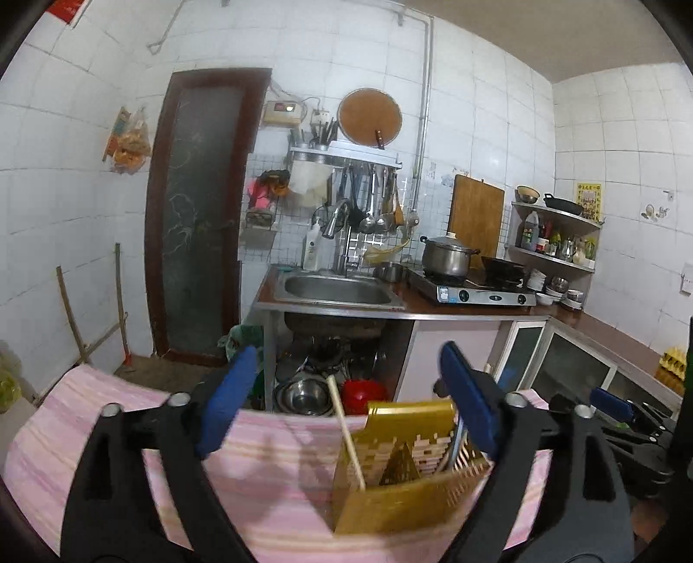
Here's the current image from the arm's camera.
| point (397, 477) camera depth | 260 millimeters. |
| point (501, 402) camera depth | 74 millimeters. |
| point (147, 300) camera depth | 1366 millimeters. |
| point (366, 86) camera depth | 1265 millimeters. |
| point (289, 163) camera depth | 1283 millimeters. |
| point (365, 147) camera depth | 1339 millimeters. |
